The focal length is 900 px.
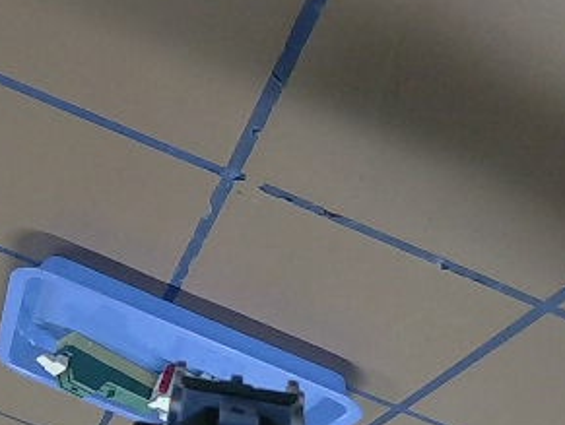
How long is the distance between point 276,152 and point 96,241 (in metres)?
0.22

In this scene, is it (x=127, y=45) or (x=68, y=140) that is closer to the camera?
(x=127, y=45)

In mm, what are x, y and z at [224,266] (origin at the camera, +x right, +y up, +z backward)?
(-46, -43, -710)

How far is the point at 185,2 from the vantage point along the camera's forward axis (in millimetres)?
492

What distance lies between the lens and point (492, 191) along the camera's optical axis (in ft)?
1.81

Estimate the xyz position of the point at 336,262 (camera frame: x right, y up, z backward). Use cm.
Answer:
(4.0, -3.7, -66.3)

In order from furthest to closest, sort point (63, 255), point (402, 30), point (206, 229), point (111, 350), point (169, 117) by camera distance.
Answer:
point (111, 350) > point (63, 255) > point (206, 229) > point (169, 117) > point (402, 30)

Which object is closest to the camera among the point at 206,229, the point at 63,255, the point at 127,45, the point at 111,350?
the point at 127,45

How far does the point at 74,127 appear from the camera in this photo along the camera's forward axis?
0.61 meters

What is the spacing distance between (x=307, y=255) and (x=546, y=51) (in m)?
0.26

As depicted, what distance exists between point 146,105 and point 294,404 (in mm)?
381

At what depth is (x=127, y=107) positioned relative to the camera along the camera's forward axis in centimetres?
57.7

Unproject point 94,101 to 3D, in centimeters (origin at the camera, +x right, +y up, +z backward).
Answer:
(-12.2, 7.2, -58.2)

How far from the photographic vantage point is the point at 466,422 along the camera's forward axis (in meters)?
0.82

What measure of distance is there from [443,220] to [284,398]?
1.266ft

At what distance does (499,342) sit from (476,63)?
0.29 m

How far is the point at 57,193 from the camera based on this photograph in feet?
2.24

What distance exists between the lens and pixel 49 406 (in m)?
1.10

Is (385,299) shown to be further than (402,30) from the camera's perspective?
Yes

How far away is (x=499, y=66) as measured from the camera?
0.47m

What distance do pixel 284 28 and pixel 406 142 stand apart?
0.10 m

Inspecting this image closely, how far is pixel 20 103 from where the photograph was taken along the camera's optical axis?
60.4cm

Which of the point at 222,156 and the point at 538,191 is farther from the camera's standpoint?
the point at 222,156
